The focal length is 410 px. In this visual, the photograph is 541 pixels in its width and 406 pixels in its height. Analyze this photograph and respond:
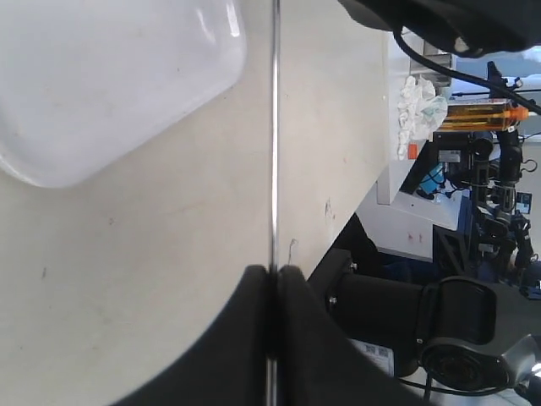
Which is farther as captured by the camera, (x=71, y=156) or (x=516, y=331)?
(x=516, y=331)

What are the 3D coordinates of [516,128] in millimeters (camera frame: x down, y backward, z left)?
(-160, -1225, -719)

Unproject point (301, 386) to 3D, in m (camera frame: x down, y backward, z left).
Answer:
(0.030, -0.063, -0.005)

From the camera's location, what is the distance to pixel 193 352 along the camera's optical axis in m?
0.073

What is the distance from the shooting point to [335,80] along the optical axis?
49.9 cm

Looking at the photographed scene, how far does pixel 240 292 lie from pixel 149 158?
0.499ft

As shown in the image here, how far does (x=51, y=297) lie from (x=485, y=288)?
384 mm

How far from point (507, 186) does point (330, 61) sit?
40.98 inches

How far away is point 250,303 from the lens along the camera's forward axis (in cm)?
9.2

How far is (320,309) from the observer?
3.59 inches

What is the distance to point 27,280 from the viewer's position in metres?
0.172

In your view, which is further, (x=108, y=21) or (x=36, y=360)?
(x=108, y=21)

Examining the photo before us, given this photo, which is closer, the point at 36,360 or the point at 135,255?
the point at 36,360

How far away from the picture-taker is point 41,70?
174 millimetres

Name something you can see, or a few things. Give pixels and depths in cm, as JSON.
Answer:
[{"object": "skewer", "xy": [275, 136], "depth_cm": 36.6}]

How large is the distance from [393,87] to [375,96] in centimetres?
12.1

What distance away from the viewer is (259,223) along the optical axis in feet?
1.128

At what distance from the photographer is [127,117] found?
0.695 ft
